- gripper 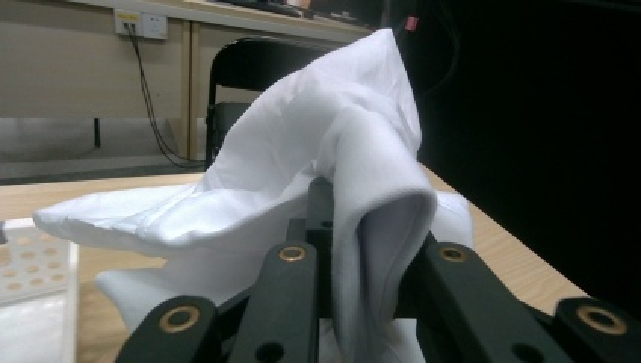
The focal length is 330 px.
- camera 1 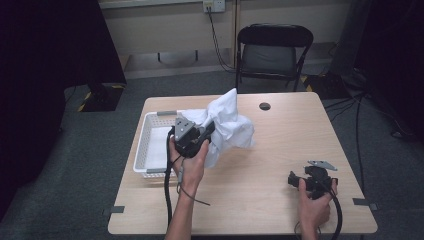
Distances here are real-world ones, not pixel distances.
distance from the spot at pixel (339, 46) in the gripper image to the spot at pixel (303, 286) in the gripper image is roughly 6.0 ft
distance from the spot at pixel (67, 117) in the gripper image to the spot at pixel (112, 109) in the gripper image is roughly 0.5 ft
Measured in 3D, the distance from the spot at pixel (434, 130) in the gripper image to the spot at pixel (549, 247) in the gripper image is 2.2 ft.
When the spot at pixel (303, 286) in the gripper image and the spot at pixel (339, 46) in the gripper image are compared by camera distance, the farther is the spot at pixel (339, 46) in the gripper image.
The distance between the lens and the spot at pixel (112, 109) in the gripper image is 4.4 ft.
